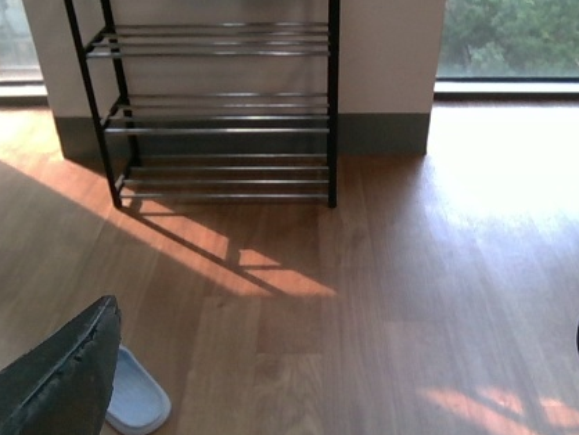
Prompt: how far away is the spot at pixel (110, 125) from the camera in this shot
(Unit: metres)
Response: 1.31 metres.

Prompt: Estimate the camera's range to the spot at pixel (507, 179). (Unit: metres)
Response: 1.24 metres.

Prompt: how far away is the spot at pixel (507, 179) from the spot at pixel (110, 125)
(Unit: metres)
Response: 0.93 metres.

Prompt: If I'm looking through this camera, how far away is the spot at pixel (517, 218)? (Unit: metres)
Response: 1.11 metres.

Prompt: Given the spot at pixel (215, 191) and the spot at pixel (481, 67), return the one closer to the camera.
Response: The spot at pixel (215, 191).

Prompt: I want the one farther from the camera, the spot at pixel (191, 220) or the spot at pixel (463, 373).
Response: The spot at pixel (191, 220).

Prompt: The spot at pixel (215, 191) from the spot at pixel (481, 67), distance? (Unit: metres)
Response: 0.95 metres.

